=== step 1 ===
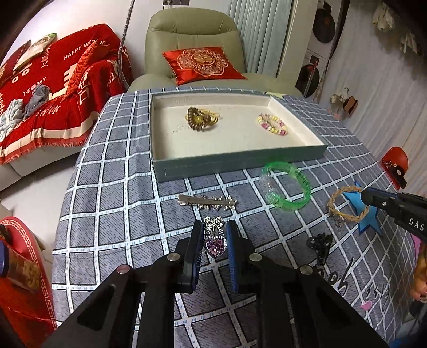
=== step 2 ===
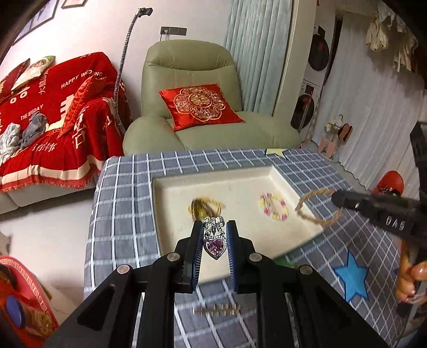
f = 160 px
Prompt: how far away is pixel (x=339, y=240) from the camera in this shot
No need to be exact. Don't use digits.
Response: twenty-eight centimetres

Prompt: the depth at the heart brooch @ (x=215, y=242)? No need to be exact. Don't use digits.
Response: twelve centimetres

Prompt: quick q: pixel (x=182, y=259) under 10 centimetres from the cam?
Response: yes

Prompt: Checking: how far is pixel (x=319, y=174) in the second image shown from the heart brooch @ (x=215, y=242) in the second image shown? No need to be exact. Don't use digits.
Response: fifty centimetres

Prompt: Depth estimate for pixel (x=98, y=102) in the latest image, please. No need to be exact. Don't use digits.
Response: fifty-eight centimetres

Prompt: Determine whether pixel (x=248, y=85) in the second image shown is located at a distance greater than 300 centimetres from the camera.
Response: no

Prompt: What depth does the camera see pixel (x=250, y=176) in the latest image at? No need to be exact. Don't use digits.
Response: thirty-nine centimetres

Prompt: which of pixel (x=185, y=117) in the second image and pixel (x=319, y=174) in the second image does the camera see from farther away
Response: pixel (x=185, y=117) in the second image

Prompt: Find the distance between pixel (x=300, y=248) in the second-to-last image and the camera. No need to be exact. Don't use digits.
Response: fifteen centimetres

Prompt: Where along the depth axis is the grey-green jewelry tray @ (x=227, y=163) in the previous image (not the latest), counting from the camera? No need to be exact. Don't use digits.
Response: twenty centimetres

